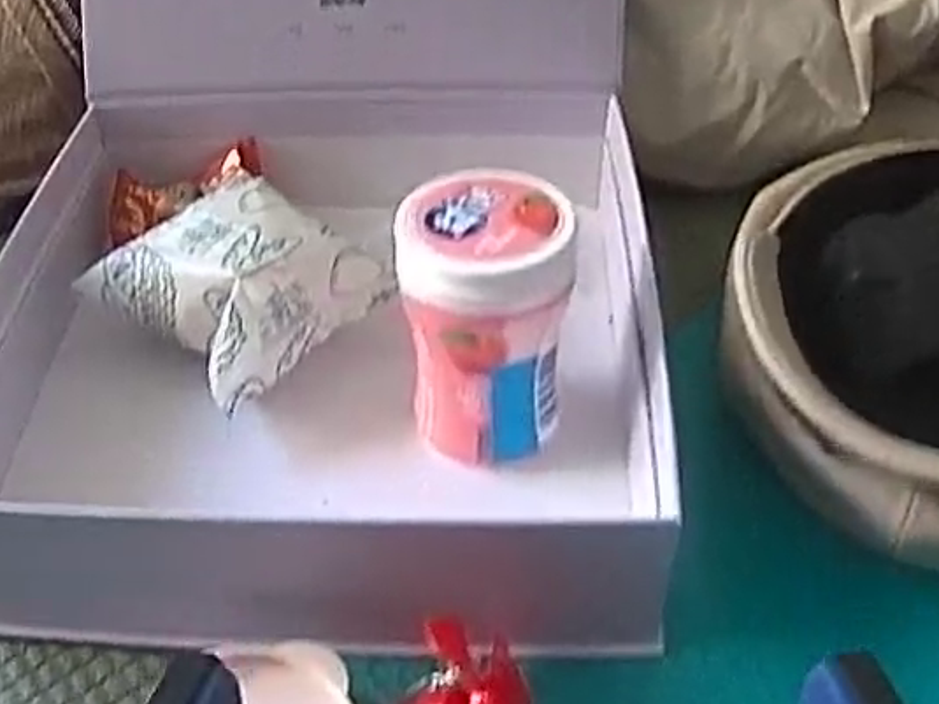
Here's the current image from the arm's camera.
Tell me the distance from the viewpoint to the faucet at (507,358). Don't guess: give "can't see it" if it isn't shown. can't see it
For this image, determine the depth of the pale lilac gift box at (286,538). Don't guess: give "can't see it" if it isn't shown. About 0.268 m.
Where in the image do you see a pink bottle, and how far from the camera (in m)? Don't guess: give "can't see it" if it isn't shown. (488,318), 0.302 m
